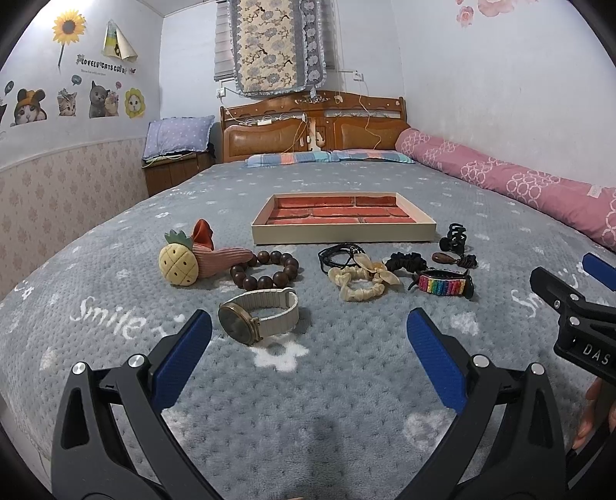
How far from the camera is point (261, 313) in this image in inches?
9.36

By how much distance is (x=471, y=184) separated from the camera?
912mm

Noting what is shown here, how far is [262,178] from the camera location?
44.37 inches

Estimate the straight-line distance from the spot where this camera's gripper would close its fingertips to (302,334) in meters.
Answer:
0.095

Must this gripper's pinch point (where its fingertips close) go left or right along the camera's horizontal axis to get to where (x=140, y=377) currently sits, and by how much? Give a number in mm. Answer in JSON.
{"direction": "left", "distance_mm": 56}

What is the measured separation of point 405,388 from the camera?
0.484 feet

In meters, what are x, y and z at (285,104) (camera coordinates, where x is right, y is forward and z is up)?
(-0.213, 1.944, 1.319)

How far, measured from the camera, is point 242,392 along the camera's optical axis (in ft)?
0.502

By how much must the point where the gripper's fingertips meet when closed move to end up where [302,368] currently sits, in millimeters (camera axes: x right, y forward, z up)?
(-5, 47, -67)

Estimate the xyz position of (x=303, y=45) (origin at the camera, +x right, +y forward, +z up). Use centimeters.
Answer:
(-3.7, 165.7, 187.5)

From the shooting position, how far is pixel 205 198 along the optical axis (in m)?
0.773

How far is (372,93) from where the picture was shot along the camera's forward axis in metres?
1.936

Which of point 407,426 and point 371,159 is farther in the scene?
point 371,159

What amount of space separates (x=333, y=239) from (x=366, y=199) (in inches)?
10.16

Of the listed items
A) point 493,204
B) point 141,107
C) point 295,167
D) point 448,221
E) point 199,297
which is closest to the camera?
point 199,297

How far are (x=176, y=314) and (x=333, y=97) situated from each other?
7.489 feet

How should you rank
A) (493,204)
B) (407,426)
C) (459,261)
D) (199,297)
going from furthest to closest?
(493,204)
(459,261)
(199,297)
(407,426)

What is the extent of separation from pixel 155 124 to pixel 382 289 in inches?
97.24

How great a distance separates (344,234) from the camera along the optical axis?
398 millimetres

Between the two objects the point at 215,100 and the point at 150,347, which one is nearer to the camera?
the point at 150,347

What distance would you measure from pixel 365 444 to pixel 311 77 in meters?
2.297

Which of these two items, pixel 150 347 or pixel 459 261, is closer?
pixel 150 347

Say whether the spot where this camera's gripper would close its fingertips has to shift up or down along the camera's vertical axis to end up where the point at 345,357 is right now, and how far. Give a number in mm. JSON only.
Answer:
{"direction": "down", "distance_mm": 61}

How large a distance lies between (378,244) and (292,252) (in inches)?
5.87

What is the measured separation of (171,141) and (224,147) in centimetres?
51.0

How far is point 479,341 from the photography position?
17.2cm

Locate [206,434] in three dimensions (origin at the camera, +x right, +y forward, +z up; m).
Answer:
(-0.071, 0.115, -0.133)
